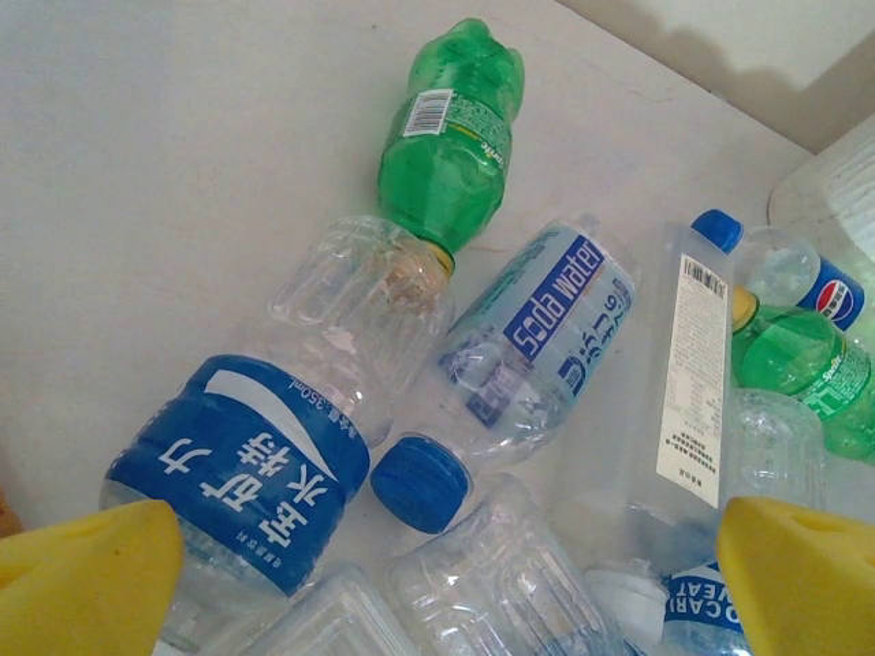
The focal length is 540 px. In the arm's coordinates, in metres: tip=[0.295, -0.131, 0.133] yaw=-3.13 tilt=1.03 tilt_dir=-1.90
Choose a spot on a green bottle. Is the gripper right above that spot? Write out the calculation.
Green bottle: pixel (451, 138)
Going straight down, the gripper lands at: (326, 561)
Gap right in the image ≈ 0.035 m
Gap up in the image ≈ 0.167 m
Image right, in the arm's axes = (cos(yaw), sin(yaw)) = (cos(-3.13), sin(-3.13)) = (-1.000, -0.012)
Image up, in the arm's axes = (-sin(yaw), cos(yaw)) = (0.012, -1.000)
Move = gap right · image right + gap up · image up = 0.035 · (-1.000, -0.012) + 0.167 · (0.012, -1.000) = (-0.033, -0.167) m
Goal = tip + move = (0.295, -0.131) + (-0.033, -0.167) = (0.262, -0.298) m
Distance to move = √((-0.033)² + (-0.167)²) = 0.170 m
Lined up (within 0.02 m)? 0.170 ≥ 0.02, so no
